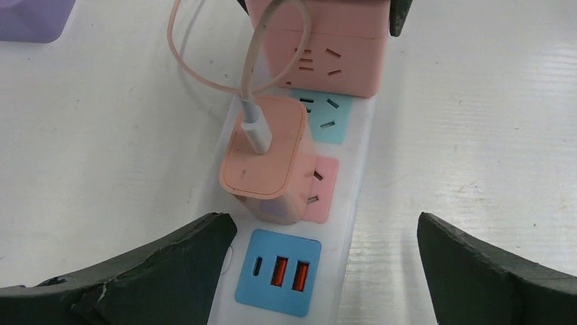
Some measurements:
Tell me how wide the blue USB panel at 278,272 is. A rough figure will do. Tell me briefly.

Maybe 4 cm.

Is it the blue USB panel at 278,272 or the pink charger at 265,155 that's farther from the camera? Answer in a sentence.

The blue USB panel, it's more distant.

